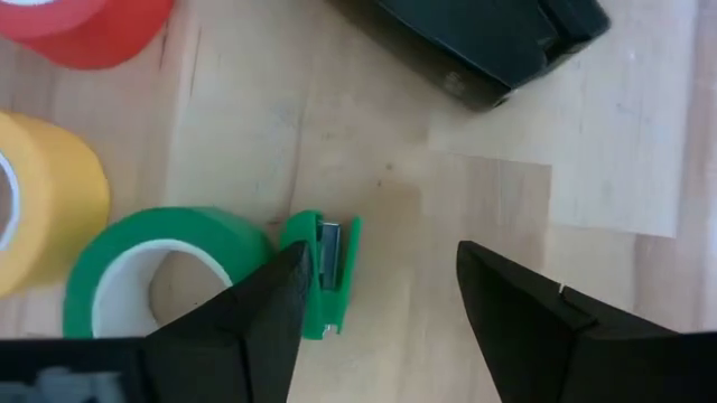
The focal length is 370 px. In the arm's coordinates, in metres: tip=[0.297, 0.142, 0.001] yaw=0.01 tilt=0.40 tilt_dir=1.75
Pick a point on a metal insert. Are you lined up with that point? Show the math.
Metal insert: at (325, 263)
Where the gripper would land: (392, 260)
Gap right in the image ≈ -0.021 m
Gap up in the image ≈ -0.001 m
Image right, in the arm's axes = (cos(yaw), sin(yaw)) = (cos(0.01), sin(0.01)) = (1.000, 0.010)
Image up, in the arm's axes = (-sin(yaw), cos(yaw)) = (-0.010, 1.000)
Move = gap right × image right + gap up × image up = -0.021 × (1.000, 0.010) + (-0.001) × (-0.010, 1.000) = (-0.021, -0.001) m
Goal = tip + move = (0.297, 0.142) + (-0.021, -0.001) = (0.276, 0.141) m
Length of the move = √((-0.021)² + (-0.001)²) = 0.021 m
Lined up (within 0.02 m)? 0.021 ≥ 0.02, so no
